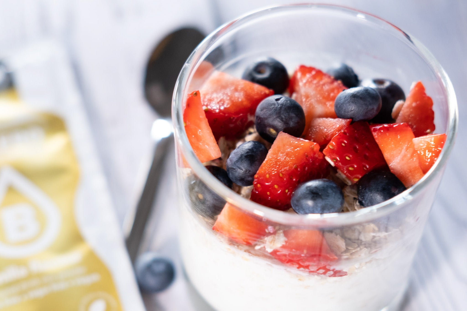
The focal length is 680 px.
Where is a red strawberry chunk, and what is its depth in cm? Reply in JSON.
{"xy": [286, 170], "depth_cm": 18.5}
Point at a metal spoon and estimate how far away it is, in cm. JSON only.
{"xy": [161, 127], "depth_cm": 29.3}
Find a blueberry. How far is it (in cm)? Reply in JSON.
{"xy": [317, 197], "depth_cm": 17.7}
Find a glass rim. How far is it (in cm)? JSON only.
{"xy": [309, 217], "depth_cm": 16.9}
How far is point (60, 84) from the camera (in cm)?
30.3
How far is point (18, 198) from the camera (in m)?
0.268
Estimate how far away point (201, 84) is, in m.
0.215
